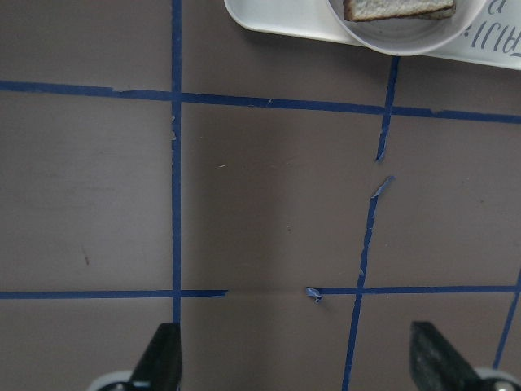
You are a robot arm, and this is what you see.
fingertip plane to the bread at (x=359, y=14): 23.5 centimeters
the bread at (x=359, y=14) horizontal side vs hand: right
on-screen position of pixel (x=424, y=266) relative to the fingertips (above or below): above
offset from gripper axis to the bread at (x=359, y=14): 8.0 centimeters to the right / 21.1 centimeters up
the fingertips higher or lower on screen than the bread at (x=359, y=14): lower
